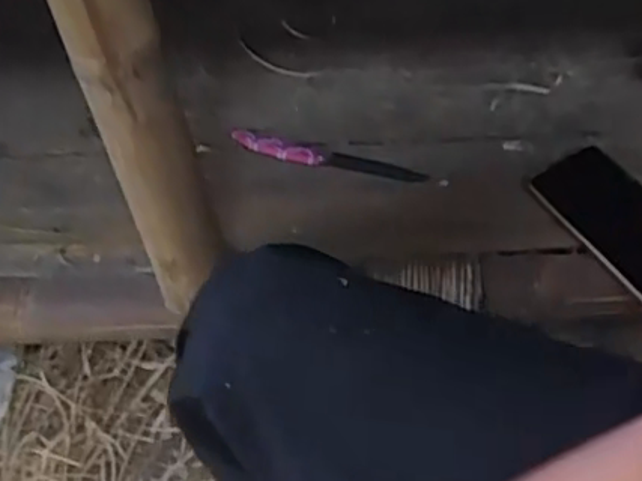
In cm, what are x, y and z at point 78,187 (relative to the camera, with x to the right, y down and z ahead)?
(-23.0, -5.1, 80.7)

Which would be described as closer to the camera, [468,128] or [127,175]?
[127,175]

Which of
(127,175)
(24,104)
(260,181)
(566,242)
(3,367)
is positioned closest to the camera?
(127,175)

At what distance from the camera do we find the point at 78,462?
0.908 metres

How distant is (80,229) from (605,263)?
1.526ft

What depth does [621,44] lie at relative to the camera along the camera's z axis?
0.819 metres

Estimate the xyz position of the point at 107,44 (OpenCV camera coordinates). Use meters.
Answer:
(-0.129, -0.118, 0.510)

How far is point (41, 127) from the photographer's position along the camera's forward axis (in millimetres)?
866

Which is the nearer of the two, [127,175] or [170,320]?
[127,175]

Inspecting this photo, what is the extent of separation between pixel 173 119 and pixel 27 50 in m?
0.433

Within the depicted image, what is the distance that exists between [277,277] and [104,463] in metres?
0.556

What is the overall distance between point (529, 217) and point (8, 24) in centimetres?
61.0

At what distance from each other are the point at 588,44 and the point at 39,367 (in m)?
0.694

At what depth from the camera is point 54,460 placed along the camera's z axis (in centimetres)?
89.4

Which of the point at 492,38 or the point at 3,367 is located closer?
the point at 492,38

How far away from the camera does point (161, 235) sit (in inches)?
24.77

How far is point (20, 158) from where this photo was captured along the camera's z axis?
2.770 feet

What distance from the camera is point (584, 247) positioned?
2.308ft

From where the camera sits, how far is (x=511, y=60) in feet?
2.733

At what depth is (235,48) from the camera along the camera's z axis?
0.929 meters

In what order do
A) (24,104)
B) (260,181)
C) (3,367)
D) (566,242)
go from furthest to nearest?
(3,367) → (24,104) → (260,181) → (566,242)

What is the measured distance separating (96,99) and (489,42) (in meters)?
0.455

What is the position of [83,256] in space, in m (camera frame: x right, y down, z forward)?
(-0.214, 0.014, 0.763)
